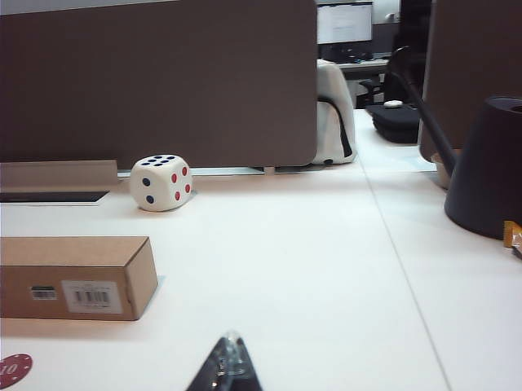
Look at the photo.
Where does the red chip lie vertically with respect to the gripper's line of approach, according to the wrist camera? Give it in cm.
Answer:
23.1 cm down.
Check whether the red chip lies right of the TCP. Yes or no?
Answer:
No.
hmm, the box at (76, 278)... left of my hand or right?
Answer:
Left.
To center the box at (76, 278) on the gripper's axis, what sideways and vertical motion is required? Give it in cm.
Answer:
18.8 cm left, 19.0 cm down.
